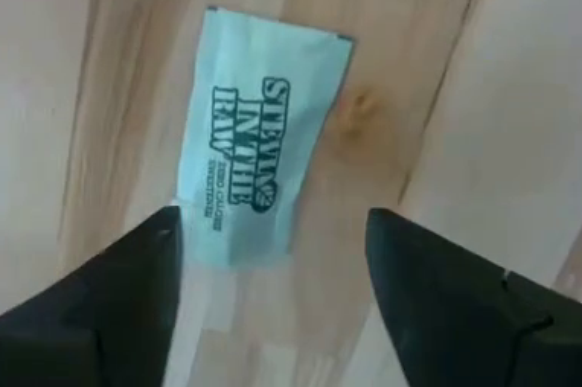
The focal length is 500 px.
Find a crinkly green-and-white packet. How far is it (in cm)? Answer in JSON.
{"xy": [273, 63], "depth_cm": 11.5}
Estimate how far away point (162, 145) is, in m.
0.12
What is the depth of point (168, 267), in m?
0.09
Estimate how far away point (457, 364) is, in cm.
7.1
